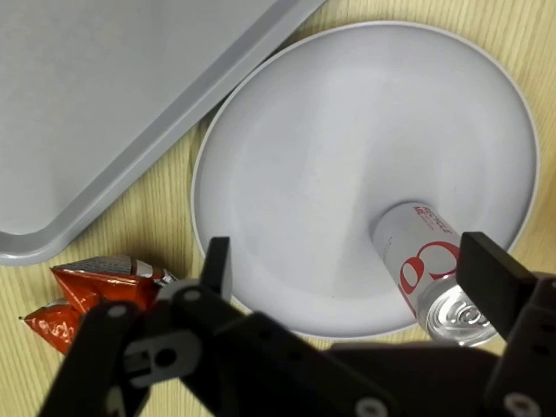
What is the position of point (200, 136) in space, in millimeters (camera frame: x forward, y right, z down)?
(307, -57, -52)

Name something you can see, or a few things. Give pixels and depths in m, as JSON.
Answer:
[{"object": "can", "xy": [412, 249], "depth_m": 0.290}]

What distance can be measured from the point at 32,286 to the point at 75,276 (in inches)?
4.60

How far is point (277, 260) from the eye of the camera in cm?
35.8

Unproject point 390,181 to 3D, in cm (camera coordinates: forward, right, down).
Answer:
(33.3, 8.7, -2.1)

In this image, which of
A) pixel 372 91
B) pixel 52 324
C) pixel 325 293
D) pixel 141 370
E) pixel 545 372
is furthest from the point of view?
pixel 325 293

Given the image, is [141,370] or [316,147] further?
[316,147]

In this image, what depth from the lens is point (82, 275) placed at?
0.273 metres

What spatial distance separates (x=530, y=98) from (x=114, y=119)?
0.303 meters

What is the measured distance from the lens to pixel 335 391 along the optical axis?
73 millimetres

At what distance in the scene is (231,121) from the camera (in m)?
0.295

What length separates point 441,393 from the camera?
81 mm

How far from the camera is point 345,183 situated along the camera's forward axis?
33.1cm

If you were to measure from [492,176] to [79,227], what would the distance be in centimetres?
32.1

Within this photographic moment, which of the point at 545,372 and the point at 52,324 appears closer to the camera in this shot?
the point at 545,372

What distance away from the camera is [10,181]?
1.016ft

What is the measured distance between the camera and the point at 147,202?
12.94 inches

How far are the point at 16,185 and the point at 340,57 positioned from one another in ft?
0.833
